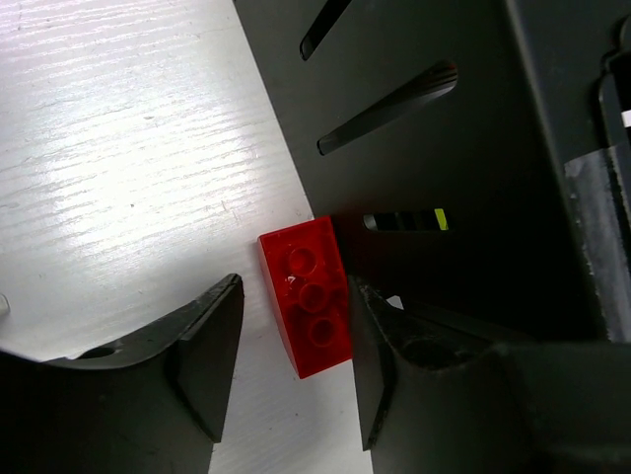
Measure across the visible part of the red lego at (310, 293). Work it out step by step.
Real span ≈ 6.3 cm
Endpoints: (292, 227), (330, 367)
Span in the image = √((330 − 292)² + (367 − 227)²) = 145 px
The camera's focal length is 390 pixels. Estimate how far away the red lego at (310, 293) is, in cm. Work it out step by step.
Distance from the camera = focal length × real span ÷ span in the image = 390 × 6.3 ÷ 145 = 16.9 cm
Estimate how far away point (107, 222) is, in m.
0.160
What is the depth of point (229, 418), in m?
0.177
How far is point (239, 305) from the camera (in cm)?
14.2
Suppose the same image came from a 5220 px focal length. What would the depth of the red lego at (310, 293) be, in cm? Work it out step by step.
Distance from the camera = focal length × real span ÷ span in the image = 5220 × 6.3 ÷ 145 = 226.8 cm
